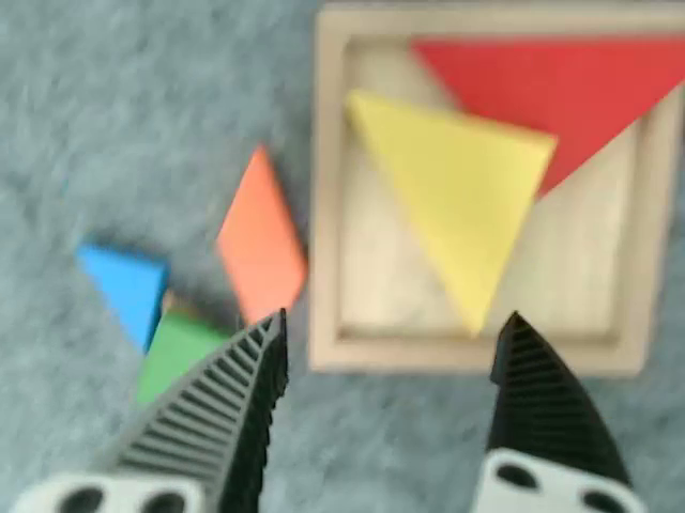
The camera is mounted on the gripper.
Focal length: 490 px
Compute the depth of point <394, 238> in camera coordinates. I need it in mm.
Roughly 163mm.
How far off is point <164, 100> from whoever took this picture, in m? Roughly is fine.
0.16m.
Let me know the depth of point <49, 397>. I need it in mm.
191mm or so.
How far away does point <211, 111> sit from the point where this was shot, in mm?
Close to 162mm.
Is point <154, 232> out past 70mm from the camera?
Yes
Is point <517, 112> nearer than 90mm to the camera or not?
No
